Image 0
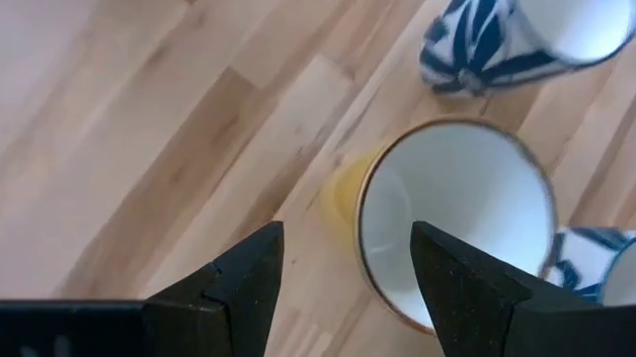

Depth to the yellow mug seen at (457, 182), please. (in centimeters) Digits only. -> 14.9
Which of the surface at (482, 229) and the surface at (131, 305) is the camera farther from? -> surface at (482, 229)
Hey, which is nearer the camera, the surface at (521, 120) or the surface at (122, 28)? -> surface at (122, 28)
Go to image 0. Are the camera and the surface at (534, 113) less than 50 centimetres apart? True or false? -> true
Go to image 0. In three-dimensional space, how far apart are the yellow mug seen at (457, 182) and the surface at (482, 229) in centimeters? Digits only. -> 2.6
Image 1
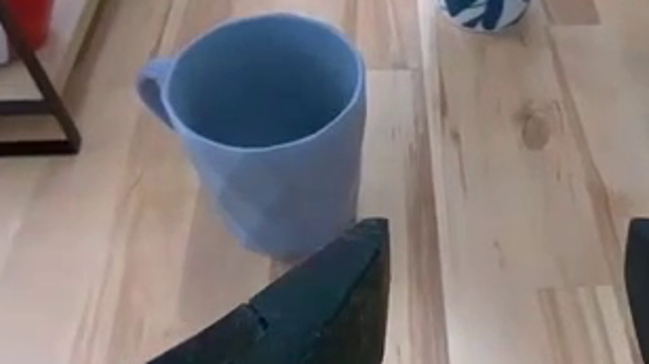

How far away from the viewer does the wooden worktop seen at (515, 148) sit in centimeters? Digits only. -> 40.0
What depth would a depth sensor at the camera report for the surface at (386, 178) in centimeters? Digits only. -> 39.6
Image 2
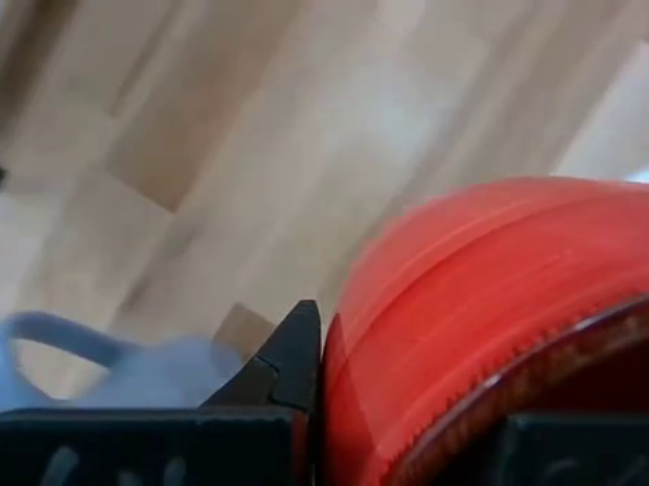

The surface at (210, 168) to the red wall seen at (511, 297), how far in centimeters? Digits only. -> 16.5
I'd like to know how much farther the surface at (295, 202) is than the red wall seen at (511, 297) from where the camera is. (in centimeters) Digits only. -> 14.7
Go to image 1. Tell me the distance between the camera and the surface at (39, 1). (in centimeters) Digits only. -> 39.4
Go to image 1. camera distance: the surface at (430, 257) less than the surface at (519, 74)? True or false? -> true
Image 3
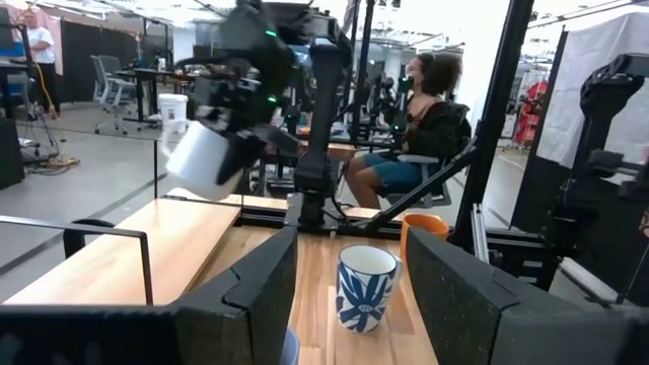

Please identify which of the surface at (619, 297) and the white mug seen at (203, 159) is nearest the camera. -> white mug seen at (203, 159)
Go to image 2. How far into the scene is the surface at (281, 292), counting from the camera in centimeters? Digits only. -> 20.1
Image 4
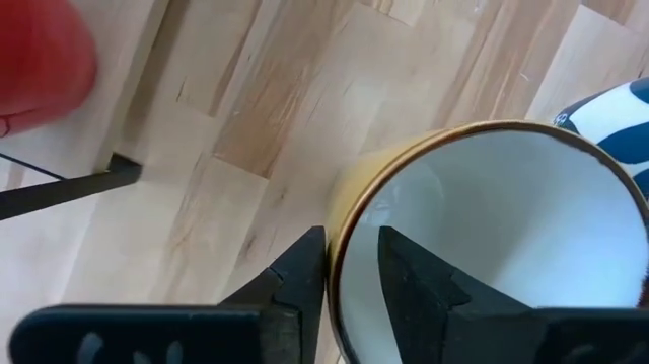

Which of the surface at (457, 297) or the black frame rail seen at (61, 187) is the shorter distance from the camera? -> surface at (457, 297)
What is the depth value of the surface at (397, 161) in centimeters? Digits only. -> 8.5
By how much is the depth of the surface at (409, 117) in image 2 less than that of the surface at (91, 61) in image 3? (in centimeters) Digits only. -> 477.9
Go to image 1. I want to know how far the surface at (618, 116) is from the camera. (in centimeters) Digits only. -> 40.6
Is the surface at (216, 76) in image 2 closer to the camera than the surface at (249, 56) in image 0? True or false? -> true
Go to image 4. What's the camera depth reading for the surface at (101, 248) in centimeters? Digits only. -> 20.0
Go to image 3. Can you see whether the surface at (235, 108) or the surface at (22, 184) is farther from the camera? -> surface at (22, 184)
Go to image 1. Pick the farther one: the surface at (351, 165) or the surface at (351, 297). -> surface at (351, 165)
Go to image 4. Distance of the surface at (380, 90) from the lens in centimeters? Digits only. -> 19.9
